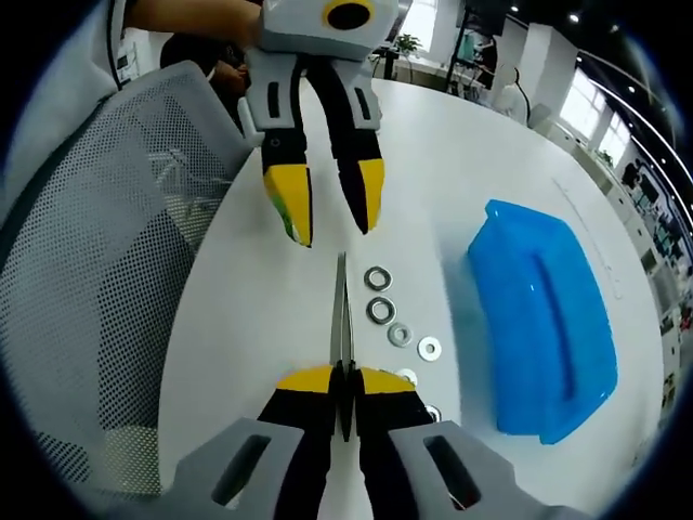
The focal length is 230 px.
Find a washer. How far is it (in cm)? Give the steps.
Position in the image: (381, 310)
Edges: (371, 300), (392, 321)
Size in pixels = √((392 - 371)² + (321 - 300)²) = 30 px
Actual size ≈ 2.0 cm
Depth = focal length × actual size / size in pixels = 230 × 2.0 / 30 = 15.3 cm
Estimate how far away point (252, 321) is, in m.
0.135
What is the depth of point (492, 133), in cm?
38.3
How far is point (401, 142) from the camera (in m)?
0.278
